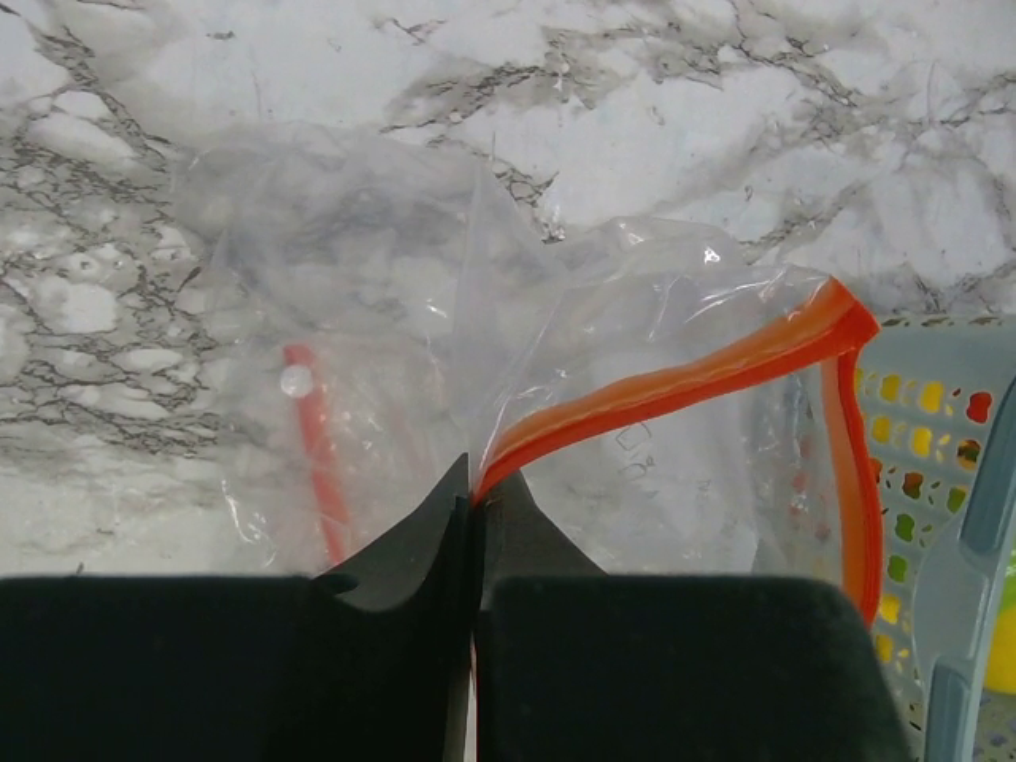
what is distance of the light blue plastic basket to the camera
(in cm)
28.8 centimetres
